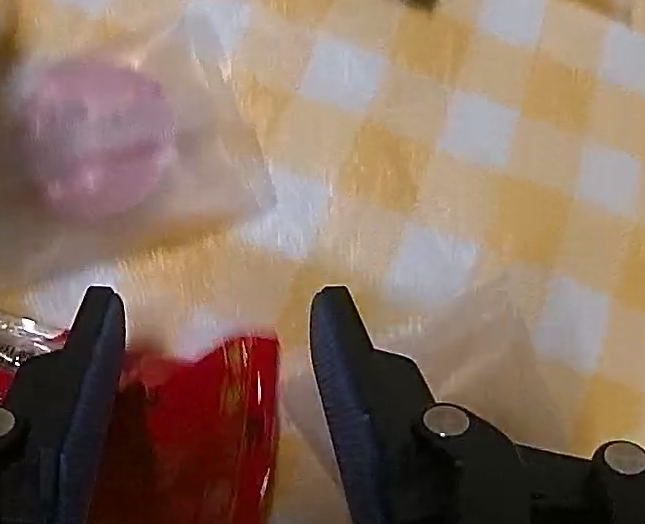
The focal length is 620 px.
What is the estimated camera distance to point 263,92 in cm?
15.2

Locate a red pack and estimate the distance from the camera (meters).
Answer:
(196, 439), 0.122 meters

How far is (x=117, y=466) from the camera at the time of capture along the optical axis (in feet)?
0.390

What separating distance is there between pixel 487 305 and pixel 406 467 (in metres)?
0.077

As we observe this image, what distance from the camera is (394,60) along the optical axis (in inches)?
6.09

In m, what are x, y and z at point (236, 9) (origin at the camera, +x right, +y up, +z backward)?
(-0.022, 0.068, -0.154)

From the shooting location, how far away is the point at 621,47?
0.512ft

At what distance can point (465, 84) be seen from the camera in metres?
0.155

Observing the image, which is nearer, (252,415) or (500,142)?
(252,415)

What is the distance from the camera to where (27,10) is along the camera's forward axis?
149mm

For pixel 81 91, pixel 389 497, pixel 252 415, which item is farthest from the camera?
pixel 81 91

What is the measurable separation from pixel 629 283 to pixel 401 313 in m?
0.062

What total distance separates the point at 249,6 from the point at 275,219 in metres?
0.059

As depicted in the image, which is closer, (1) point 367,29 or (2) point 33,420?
(2) point 33,420

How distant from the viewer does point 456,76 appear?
0.508 feet

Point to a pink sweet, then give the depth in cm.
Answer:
[96,129], 14.6 cm

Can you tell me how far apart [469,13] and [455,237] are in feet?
0.205

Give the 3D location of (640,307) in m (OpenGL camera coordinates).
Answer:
(0.084, -0.015, -0.147)

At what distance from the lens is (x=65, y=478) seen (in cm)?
7.1
